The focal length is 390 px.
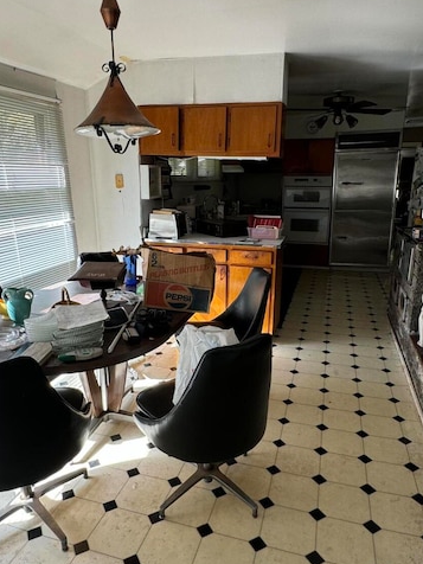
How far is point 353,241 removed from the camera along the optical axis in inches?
257

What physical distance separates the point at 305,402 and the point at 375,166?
4.64m

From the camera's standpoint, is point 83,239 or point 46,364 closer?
point 46,364

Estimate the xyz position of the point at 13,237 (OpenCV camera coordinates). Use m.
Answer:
(-1.72, -0.38, 3.32)

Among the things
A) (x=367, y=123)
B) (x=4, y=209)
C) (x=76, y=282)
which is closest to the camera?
(x=76, y=282)

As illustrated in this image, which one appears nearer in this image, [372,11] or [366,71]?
[372,11]

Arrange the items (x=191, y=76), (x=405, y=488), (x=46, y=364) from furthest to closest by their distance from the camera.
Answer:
(x=191, y=76), (x=405, y=488), (x=46, y=364)

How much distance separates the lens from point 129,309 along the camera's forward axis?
235 cm

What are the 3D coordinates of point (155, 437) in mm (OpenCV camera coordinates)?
(-254, 699, 1717)

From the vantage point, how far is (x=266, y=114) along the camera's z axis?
3711 millimetres

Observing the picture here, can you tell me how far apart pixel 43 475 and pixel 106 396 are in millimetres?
1104

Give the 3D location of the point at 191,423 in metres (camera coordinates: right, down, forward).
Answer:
(-0.09, 0.60, 1.62)

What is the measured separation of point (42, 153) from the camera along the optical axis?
3578 mm

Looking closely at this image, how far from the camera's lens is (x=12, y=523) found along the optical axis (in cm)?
188

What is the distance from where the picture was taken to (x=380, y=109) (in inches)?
207

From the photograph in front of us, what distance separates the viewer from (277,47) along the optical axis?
11.3 feet

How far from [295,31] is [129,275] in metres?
2.25

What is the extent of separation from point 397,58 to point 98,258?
3.34m

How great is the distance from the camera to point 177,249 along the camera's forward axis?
3.99m

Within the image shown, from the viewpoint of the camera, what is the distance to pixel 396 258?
4.42 m

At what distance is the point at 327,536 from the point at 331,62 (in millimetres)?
4058

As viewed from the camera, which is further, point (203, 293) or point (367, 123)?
point (367, 123)

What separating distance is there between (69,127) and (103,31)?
1.12 meters
